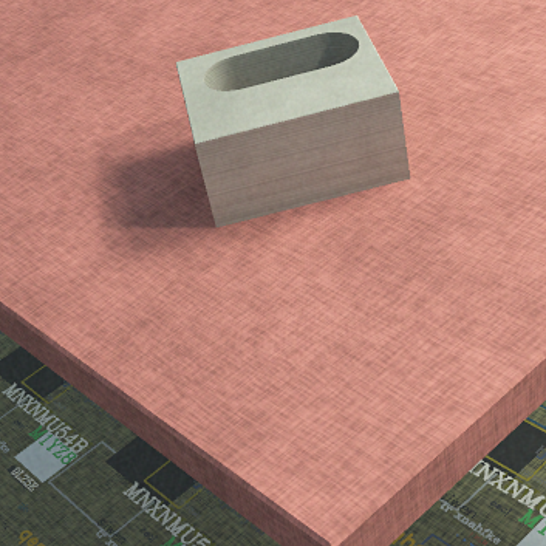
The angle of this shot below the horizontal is 38°.
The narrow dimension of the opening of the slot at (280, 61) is 4.1 cm.
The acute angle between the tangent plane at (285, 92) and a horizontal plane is 0°.
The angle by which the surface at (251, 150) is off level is 90°.
